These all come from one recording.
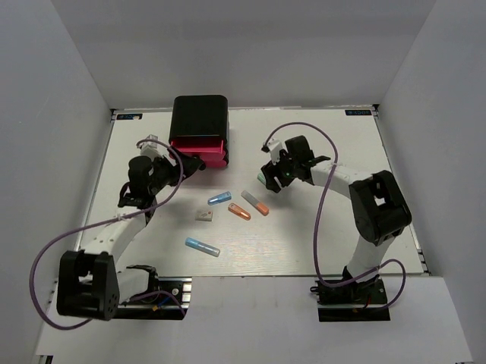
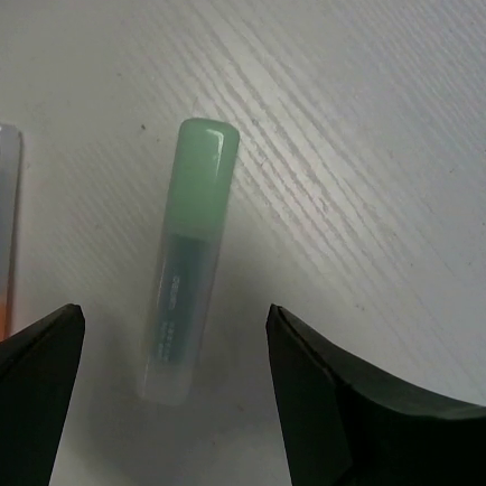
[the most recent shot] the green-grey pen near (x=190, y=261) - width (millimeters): 24
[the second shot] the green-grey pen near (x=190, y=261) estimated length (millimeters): 120
